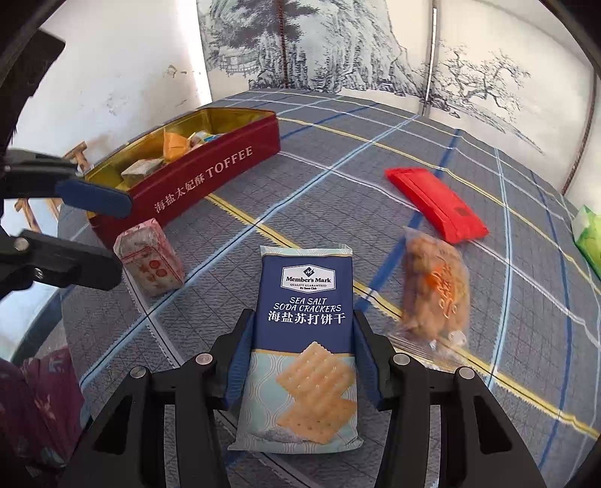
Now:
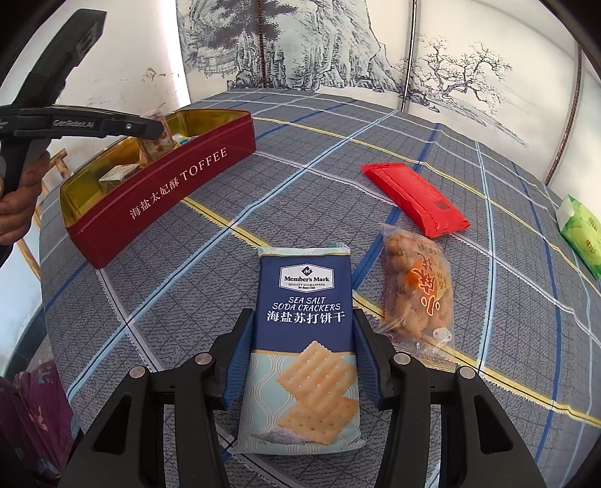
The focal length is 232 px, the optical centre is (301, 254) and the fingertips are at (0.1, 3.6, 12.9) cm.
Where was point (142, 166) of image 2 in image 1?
[166, 161]
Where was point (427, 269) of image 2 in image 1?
[446, 273]
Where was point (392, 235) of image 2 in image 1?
[414, 239]
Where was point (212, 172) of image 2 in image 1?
[237, 170]
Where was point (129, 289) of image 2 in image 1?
[152, 281]
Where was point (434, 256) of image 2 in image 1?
[454, 261]
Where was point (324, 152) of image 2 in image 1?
[348, 155]
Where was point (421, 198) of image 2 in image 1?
[442, 204]
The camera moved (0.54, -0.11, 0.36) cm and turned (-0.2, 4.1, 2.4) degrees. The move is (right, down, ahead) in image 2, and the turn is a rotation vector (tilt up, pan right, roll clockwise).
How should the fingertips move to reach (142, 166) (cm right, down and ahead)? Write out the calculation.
Match in image 1: (166, 161)
Lens distortion: too large to triangulate
Estimated depth ≈ 21.2 cm
Right of the camera ≈ -18.8 cm
Down from the camera ≈ -10.5 cm
From the fingertips = (right, down, depth) − fingertips = (-18.8, -10.5, 21.2) − (0.1, 3.6, 12.9) = (-18.9, -14.1, 8.3) cm
Between the fingers? no
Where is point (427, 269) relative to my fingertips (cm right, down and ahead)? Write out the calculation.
Match in image 1: (446, 273)
Lens distortion: too large to triangulate
Estimated depth ≈ 12.3 cm
Right of the camera ≈ 7.5 cm
Down from the camera ≈ 0.9 cm
From the fingertips = (right, down, depth) − fingertips = (7.5, 0.9, 12.3) − (0.1, 3.6, 12.9) = (7.4, -2.7, -0.6) cm
Between the fingers? no
